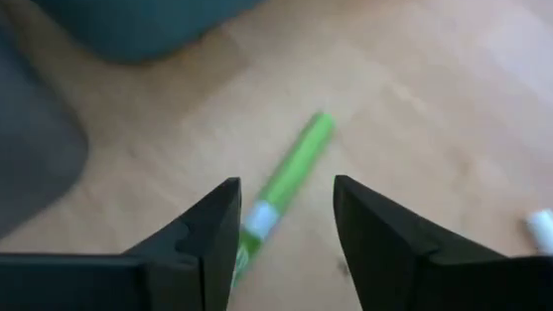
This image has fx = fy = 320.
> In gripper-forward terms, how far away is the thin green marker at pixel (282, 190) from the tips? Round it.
2 centimeters
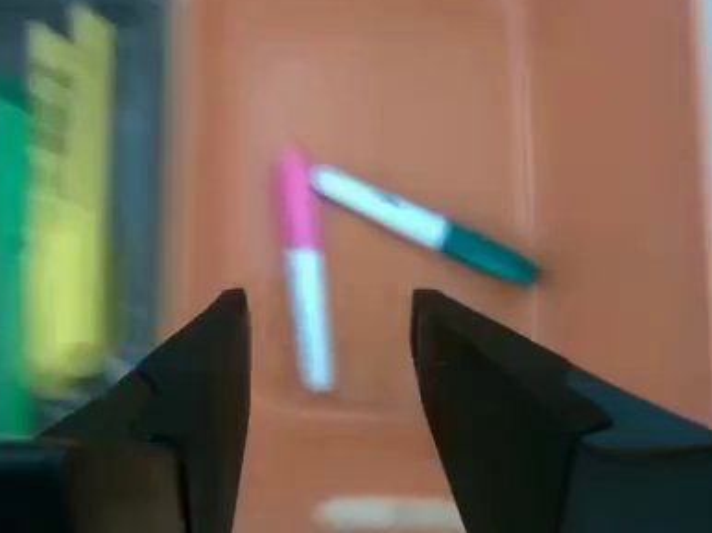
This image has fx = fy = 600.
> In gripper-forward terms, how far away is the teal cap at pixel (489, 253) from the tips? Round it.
10 centimeters
